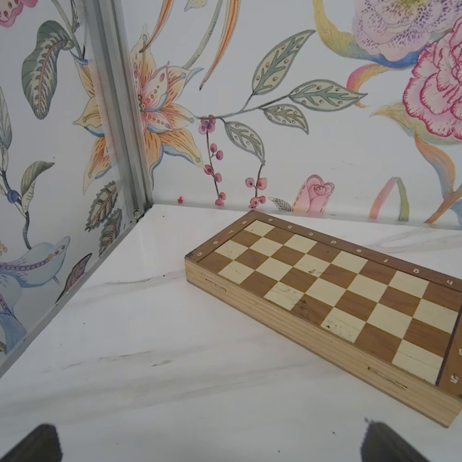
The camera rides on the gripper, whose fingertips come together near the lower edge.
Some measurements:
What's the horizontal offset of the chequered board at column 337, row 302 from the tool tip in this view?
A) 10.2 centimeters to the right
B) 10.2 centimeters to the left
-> A
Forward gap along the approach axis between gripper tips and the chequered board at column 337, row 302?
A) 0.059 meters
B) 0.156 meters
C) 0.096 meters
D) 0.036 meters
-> B
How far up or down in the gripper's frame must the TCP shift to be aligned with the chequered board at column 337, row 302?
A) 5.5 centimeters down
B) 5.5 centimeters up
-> A
